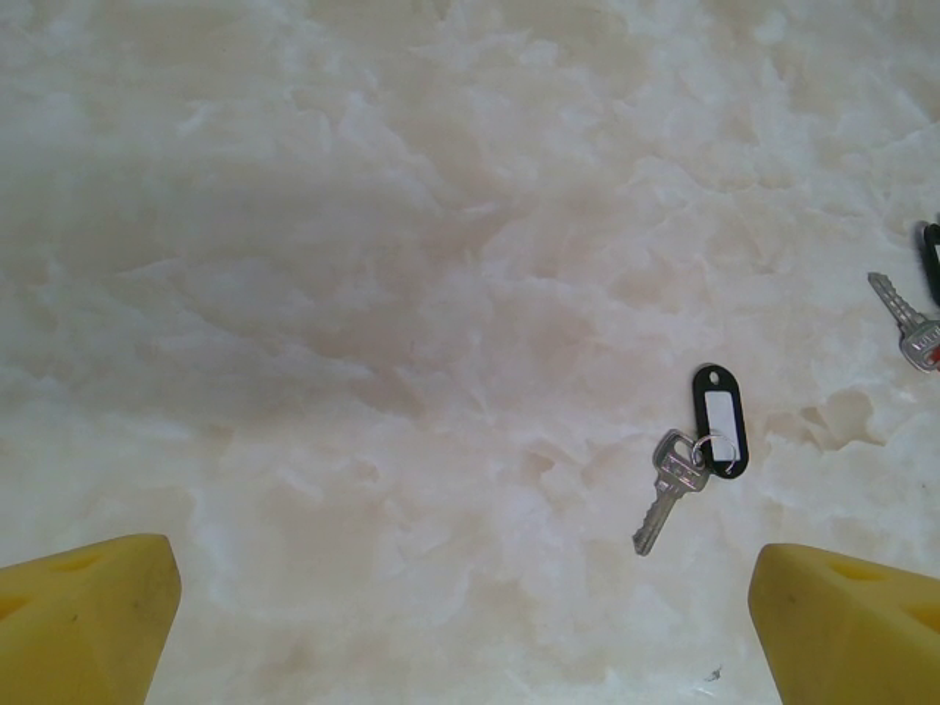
<question>Suppose the black oval loop tag at pixel (716, 392) is to be moved into the silver key at pixel (918, 331)'s column of the photo. Is the needed shift toward the left?</question>
<answer>no</answer>
<question>If a cursor that belongs on the black oval loop tag at pixel (716, 392) sat on the silver key at pixel (918, 331) instead, which way would it be off, right or left?</question>
<answer>right</answer>
